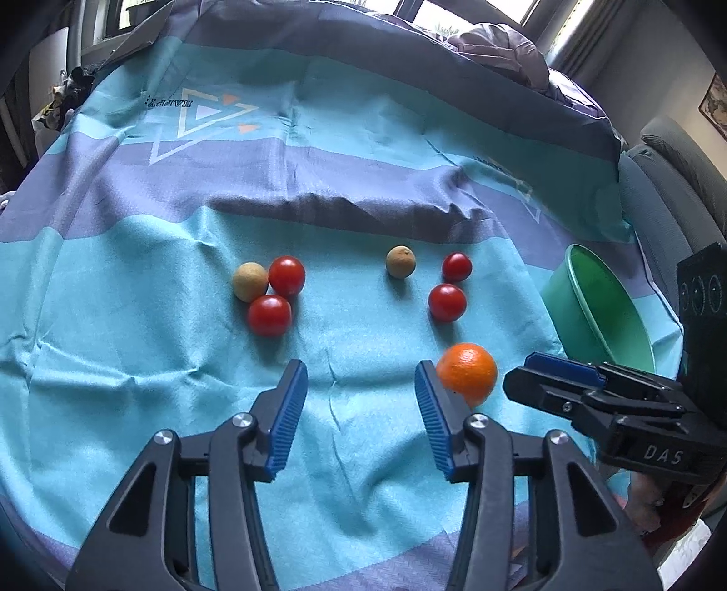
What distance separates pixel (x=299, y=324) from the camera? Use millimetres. 186
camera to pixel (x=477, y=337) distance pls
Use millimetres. 231
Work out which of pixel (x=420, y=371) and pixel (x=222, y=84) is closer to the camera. pixel (x=420, y=371)
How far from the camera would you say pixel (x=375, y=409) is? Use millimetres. 164
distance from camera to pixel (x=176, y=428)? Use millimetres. 100
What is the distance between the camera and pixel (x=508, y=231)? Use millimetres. 354
